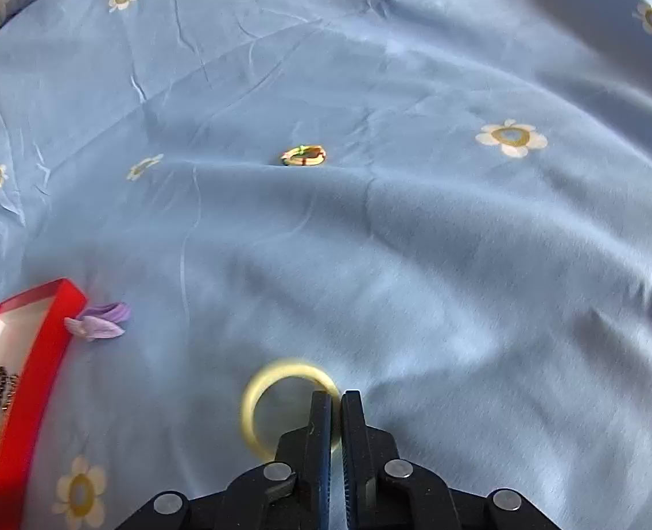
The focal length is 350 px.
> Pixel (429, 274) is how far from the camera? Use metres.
roughly 0.140 m
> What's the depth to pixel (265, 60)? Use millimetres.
roughly 327 mm
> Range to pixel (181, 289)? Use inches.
roughly 7.3 in
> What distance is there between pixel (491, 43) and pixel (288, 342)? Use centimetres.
roughly 34.2 cm
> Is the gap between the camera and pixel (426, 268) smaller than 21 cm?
yes
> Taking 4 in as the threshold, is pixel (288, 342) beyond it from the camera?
yes
